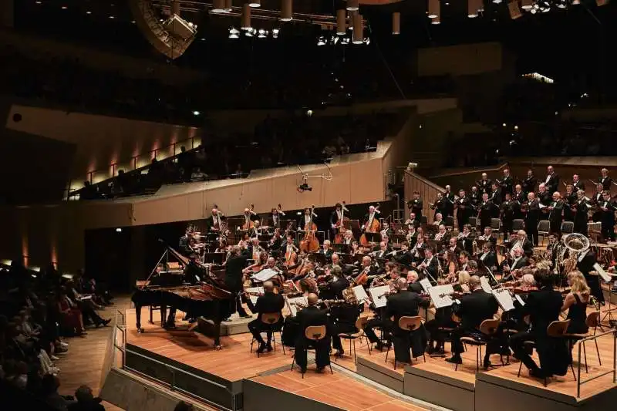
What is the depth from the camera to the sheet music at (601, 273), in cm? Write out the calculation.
Edges: (593, 264), (610, 281)
Actual size parallel to the image plane ≈ 33.7 cm
Size in the image = √((610 − 593)² + (281 − 264)²) = 24 px
Focal length ≈ 730 px
Distance from the camera = focal length × actual size ÷ size in the image = 730 × 33.7 ÷ 24 = 1025.0 cm
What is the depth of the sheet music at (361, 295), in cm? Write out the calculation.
Edges: (355, 286), (364, 302)
Actual size parallel to the image plane ≈ 27.6 cm
Size in the image = √((364 − 355)² + (302 − 286)²) = 18 px
Distance from the camera = focal length × actual size ÷ size in the image = 730 × 27.6 ÷ 18 = 1119.3 cm
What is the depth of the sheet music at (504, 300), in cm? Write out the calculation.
Edges: (495, 289), (508, 310)
Actual size parallel to the image plane ≈ 32.5 cm
Size in the image = √((508 − 495)² + (310 − 289)²) = 25 px
Distance from the camera = focal length × actual size ÷ size in the image = 730 × 32.5 ÷ 25 = 949.0 cm
